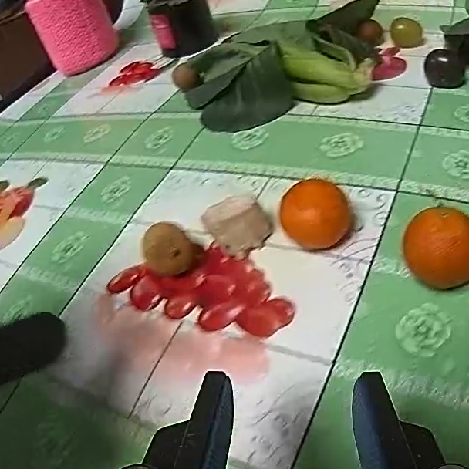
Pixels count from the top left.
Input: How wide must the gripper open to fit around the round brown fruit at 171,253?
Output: 2.7 cm
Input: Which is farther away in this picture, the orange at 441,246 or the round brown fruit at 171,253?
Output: the round brown fruit
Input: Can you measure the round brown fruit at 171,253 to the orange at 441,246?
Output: 11.3 cm
